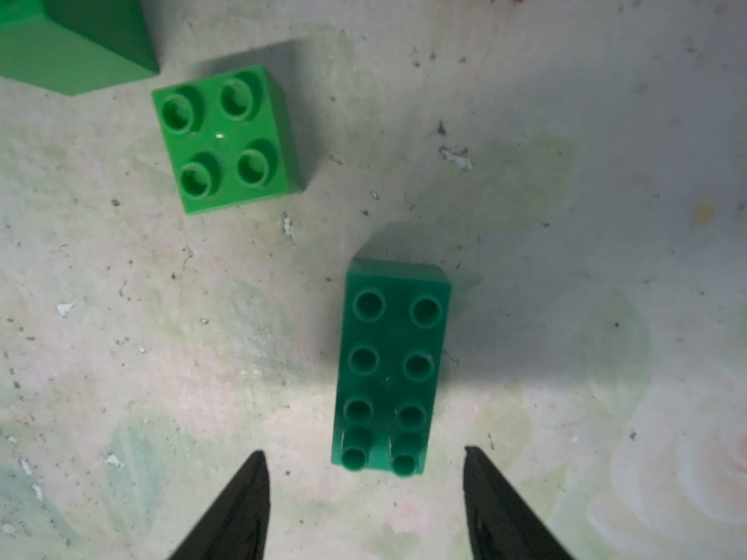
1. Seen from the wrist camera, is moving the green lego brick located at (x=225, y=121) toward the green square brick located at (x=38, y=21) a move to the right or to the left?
left
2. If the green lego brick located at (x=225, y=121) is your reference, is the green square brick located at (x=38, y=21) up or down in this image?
up
